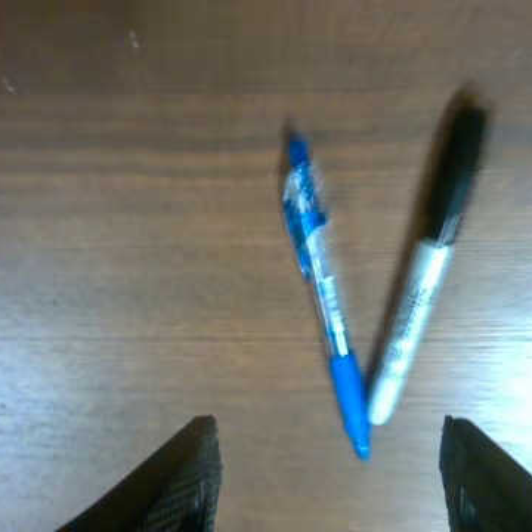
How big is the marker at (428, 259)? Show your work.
Actual span ≈ 13.6 cm
Endpoints: (381, 423), (474, 103)
Span in pixels = √((474 − 381)² + (423 − 103)²) = 333 px
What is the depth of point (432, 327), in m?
0.200
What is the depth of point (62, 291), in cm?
20.7
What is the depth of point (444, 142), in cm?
17.6
